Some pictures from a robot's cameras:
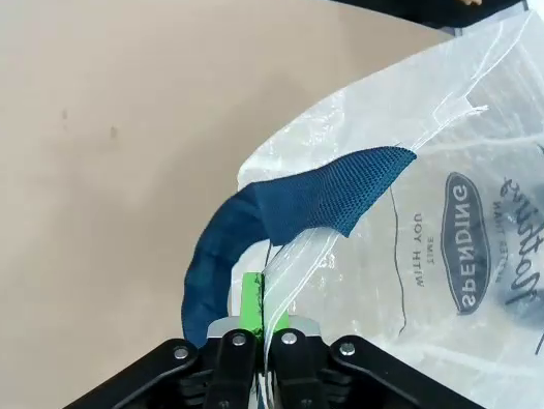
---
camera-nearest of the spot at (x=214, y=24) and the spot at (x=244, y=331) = The spot at (x=244, y=331)
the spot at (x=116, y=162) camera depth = 14.4in
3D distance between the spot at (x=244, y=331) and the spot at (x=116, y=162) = 12.2in
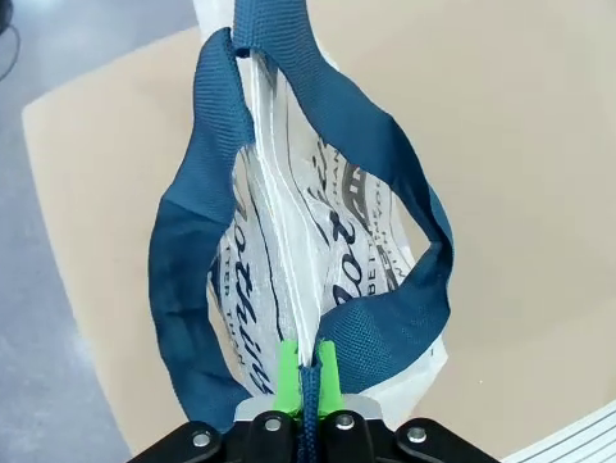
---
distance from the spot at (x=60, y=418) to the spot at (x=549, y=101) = 60.9in
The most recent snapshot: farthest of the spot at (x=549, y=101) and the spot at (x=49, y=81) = The spot at (x=49, y=81)
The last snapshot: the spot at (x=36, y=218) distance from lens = 50.3in
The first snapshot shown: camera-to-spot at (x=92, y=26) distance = 13.8in
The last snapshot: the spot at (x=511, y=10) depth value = 19.0in
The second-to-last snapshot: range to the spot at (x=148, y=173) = 14.9in
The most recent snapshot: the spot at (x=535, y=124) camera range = 19.0in
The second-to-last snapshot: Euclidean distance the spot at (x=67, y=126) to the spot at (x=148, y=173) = 4.0in
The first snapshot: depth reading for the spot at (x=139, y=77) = 14.5in
